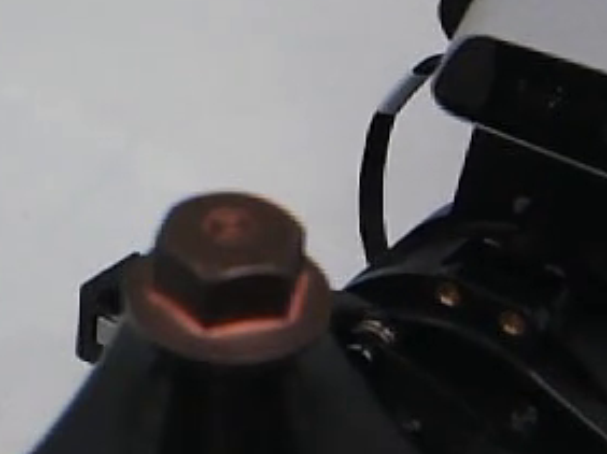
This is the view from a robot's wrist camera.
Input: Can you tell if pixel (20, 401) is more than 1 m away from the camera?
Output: no
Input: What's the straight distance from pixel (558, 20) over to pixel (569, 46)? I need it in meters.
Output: 0.007 m
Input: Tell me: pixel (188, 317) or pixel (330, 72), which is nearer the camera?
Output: pixel (188, 317)
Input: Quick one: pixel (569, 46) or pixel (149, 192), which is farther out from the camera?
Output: pixel (149, 192)
